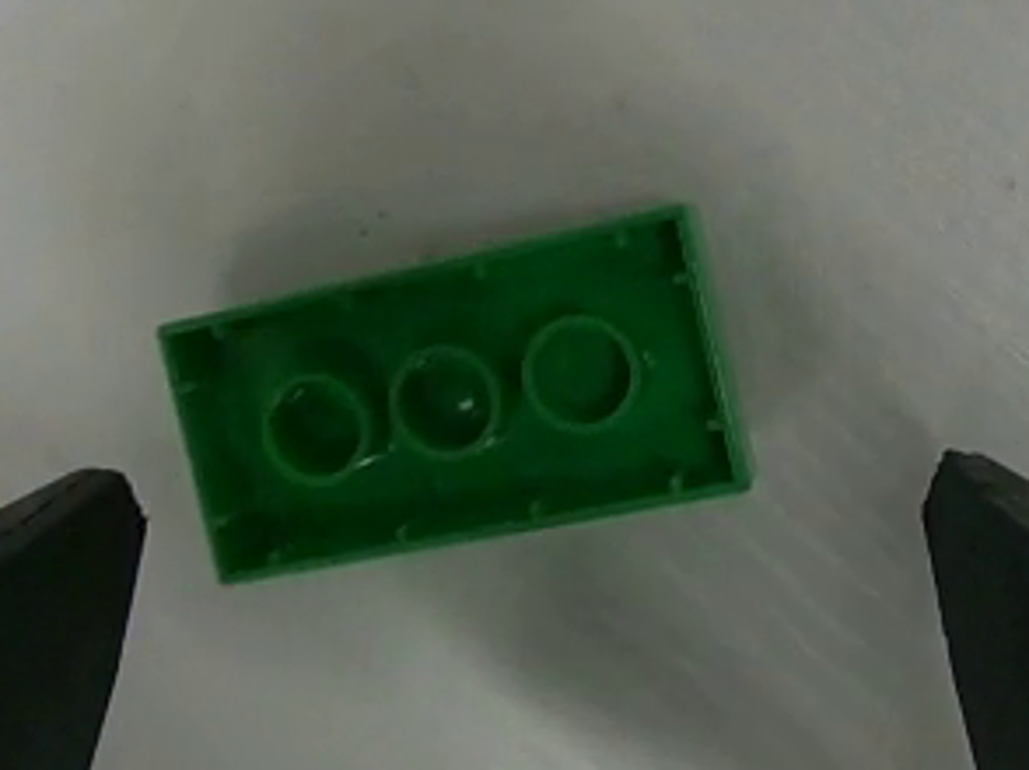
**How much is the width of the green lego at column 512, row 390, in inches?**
1.2 inches.

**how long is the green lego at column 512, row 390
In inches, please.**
2.4 inches.

